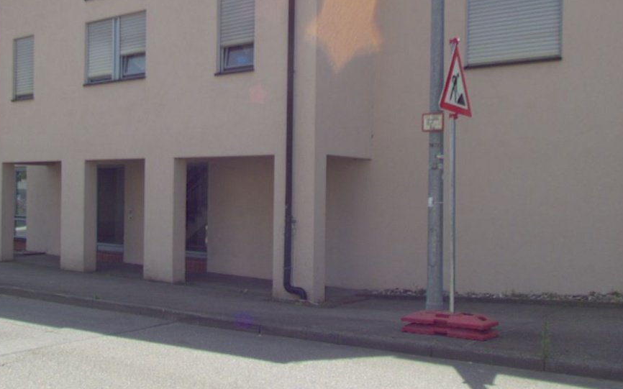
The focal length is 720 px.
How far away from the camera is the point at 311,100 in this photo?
1101cm

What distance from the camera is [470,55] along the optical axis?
1152 centimetres

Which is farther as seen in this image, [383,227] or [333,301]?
[383,227]

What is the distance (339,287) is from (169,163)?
12.2 ft

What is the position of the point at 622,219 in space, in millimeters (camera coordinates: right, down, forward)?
(4210, 339, 10242)

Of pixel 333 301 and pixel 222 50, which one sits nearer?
pixel 333 301

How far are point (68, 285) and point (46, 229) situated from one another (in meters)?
8.11

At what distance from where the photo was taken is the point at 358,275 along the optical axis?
12.6m

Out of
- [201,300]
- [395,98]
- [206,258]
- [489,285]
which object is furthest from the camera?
[206,258]

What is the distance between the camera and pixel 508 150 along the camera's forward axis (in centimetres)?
1109

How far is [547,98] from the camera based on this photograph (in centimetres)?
1078

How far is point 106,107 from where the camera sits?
13.8 m

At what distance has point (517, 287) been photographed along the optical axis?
1096cm

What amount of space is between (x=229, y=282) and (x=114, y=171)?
806 cm

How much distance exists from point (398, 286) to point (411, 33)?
4.03 m

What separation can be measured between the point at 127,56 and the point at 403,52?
17.9 feet

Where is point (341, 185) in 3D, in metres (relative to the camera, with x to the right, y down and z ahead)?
(0.50, -0.14, 12.78)

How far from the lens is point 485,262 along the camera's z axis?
37.1 ft

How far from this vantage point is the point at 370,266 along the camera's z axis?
40.9 ft

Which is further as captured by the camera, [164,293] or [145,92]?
[145,92]

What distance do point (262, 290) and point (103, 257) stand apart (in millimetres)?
5902

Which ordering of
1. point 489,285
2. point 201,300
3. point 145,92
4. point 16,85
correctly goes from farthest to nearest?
point 16,85 → point 145,92 → point 489,285 → point 201,300

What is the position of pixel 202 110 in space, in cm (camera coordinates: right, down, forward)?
(-189, -141, 1228)
